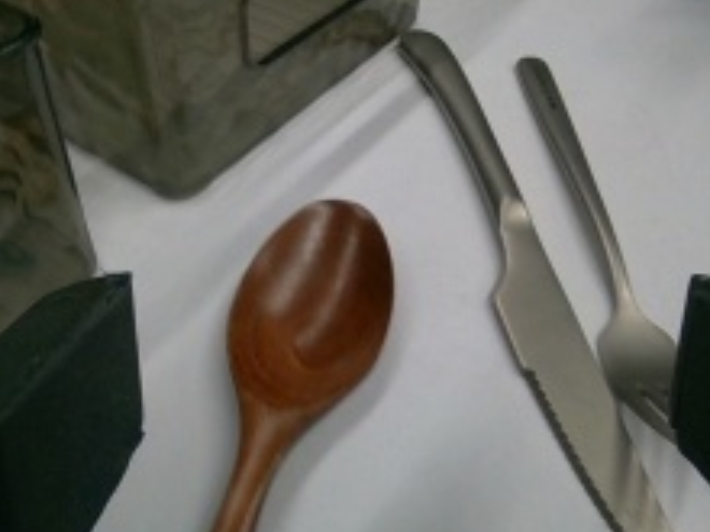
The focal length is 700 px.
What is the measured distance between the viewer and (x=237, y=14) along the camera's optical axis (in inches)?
7.89

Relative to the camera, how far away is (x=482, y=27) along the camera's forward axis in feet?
1.004

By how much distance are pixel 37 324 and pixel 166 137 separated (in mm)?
131

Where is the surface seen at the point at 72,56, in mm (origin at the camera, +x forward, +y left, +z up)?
(205, 83, 62)

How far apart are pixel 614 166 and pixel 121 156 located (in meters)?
0.169

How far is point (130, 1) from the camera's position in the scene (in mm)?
175

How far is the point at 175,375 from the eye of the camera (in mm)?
183

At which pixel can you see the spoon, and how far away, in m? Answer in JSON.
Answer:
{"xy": [308, 307], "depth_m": 0.180}

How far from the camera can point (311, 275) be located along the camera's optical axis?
186 millimetres

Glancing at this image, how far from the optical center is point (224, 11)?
0.195 metres

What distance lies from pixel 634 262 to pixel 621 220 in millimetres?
18

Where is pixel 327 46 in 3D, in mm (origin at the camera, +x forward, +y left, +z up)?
(249, 10, 78)

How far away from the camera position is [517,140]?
0.256 meters

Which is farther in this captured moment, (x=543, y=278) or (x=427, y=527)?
(x=543, y=278)

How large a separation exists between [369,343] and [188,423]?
50 mm

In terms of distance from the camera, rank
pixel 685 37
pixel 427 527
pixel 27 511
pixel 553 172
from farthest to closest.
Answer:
pixel 685 37 → pixel 553 172 → pixel 427 527 → pixel 27 511

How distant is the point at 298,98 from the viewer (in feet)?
0.818

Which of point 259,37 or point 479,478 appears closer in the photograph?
point 479,478
